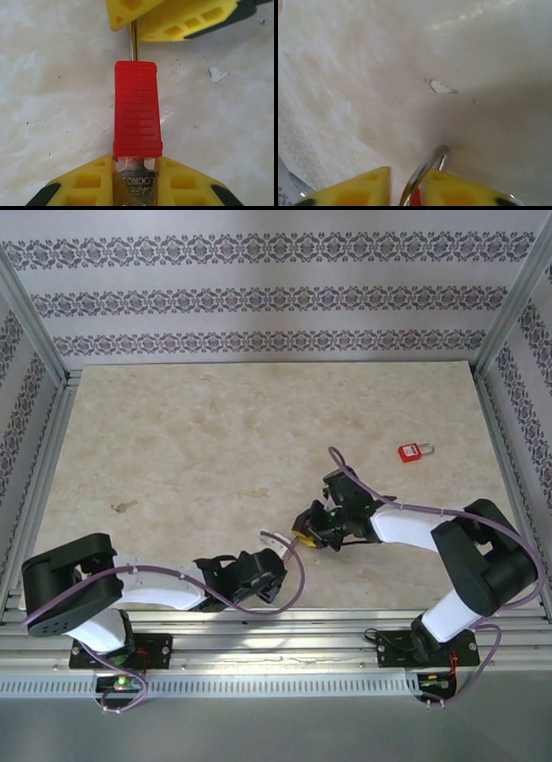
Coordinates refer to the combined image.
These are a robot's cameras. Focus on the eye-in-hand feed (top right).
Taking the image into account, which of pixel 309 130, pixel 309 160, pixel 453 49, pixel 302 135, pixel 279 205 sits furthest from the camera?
pixel 279 205

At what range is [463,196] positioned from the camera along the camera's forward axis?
0.239ft

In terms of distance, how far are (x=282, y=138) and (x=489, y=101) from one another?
0.426m

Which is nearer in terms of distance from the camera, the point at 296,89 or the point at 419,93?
the point at 419,93

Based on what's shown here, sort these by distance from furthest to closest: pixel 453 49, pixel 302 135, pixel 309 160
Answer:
pixel 309 160, pixel 302 135, pixel 453 49

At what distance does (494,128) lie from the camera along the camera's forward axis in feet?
0.240

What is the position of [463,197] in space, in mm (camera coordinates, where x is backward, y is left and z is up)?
(-73, -17, -33)

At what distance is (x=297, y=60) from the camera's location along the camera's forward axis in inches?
6.16

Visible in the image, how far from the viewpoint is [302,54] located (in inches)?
5.67

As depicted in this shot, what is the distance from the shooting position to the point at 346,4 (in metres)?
0.090

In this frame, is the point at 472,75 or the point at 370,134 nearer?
the point at 472,75

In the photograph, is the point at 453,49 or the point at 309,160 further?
the point at 309,160

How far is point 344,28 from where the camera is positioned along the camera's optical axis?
9.9 cm

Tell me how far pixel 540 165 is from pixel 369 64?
0.080m

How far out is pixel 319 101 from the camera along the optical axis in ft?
0.549

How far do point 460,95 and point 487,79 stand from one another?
0.012 metres

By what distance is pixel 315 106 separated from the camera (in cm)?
17.8

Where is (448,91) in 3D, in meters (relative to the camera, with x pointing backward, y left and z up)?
(-0.078, -0.012, 0.004)

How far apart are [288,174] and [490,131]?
0.738 m

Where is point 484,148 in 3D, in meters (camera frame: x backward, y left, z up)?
(-0.080, -0.026, -0.017)

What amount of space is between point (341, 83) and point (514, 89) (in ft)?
0.328

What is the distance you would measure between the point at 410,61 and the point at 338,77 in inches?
2.55

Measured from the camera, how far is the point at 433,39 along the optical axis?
0.071 metres
